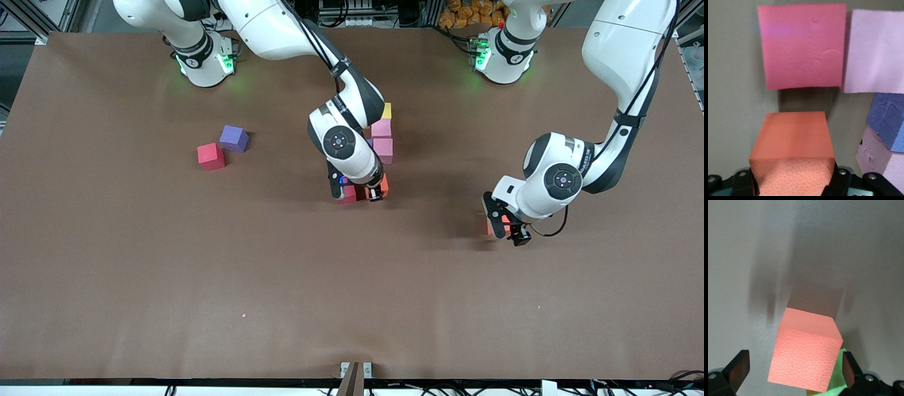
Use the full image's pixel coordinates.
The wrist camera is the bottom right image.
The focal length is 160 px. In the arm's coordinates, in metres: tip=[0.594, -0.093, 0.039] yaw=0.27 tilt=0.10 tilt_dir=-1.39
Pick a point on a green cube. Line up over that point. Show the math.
Green cube: at (838, 375)
Spot straight below the gripper: (796, 359)
Offset right in the picture ≈ 0.044 m
Offset up in the picture ≈ -0.021 m
Picture right, in the arm's axes = (cos(yaw), sin(yaw)) = (cos(0.27), sin(0.27)) = (0.964, 0.267)
Picture up, in the arm's axes = (-sin(yaw), cos(yaw)) = (-0.267, 0.964)
Move = offset right · picture right + offset up · picture up = 0.044 · (0.964, 0.267) + (-0.021) · (-0.267, 0.964) = (0.048, -0.008) m
Goal = tip + move = (0.594, -0.093) + (0.048, -0.008) = (0.642, -0.101) m
Length of the move = √(0.048² + (-0.008)²) = 0.049 m
Already lined up (within 0.02 m)? 0.049 ≥ 0.02, so no
